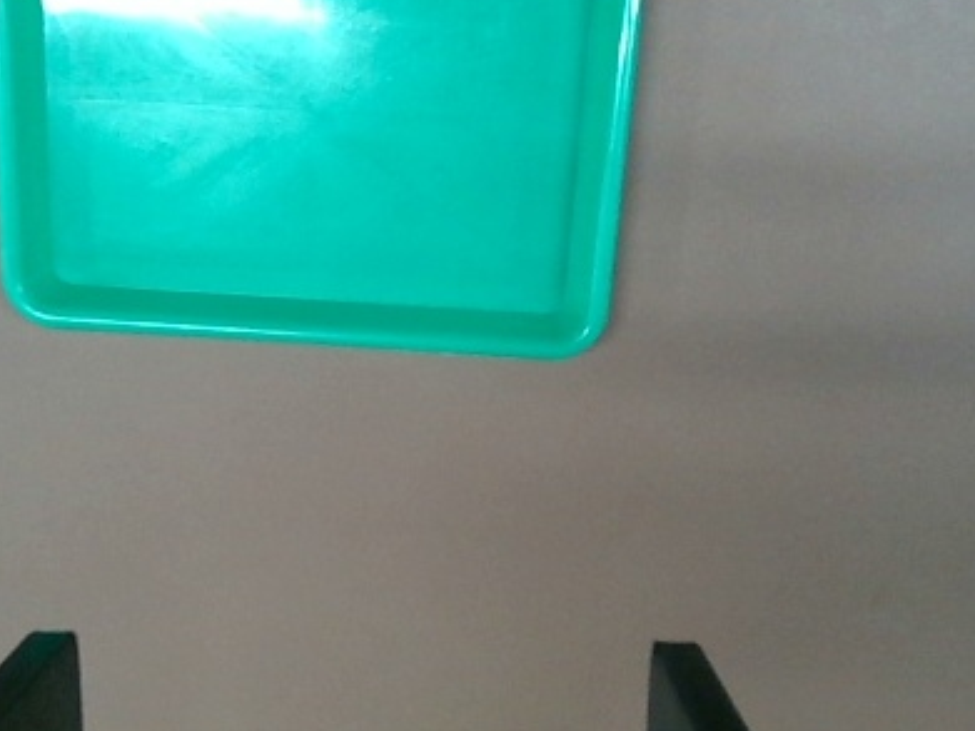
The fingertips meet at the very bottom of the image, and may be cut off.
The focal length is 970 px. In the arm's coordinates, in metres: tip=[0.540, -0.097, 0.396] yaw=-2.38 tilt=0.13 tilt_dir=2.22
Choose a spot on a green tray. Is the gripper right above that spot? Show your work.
Green tray: at (310, 96)
Going straight down, the gripper lands at: (418, 292)
Gap right in the picture ≈ -0.057 m
Gap up in the picture ≈ 0.111 m
Picture right, in the arm's axes = (cos(yaw), sin(yaw)) = (cos(-2.38), sin(-2.38)) = (-0.724, -0.690)
Picture up, in the arm's axes = (-sin(yaw), cos(yaw)) = (0.690, -0.724)
Move = gap right × picture right + gap up × picture up = -0.057 × (-0.724, -0.690) + 0.111 × (0.690, -0.724) = (0.118, -0.041) m
New position = tip + move = (0.540, -0.097) + (0.118, -0.041) = (0.658, -0.138) m
Distance to move = √(0.118² + (-0.041)²) = 0.125 m
Lined up (within 0.02 m)? 0.125 ≥ 0.02, so no
